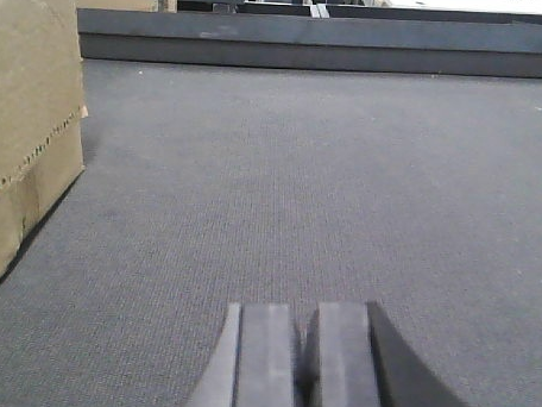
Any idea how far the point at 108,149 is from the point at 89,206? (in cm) 13.5 centimeters
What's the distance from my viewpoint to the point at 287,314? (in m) 0.106 meters
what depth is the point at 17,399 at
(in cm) 29.9 centimeters
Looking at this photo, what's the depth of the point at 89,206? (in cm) 48.5 centimeters
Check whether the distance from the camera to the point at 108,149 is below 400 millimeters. No
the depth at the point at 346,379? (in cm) 9.1 centimeters
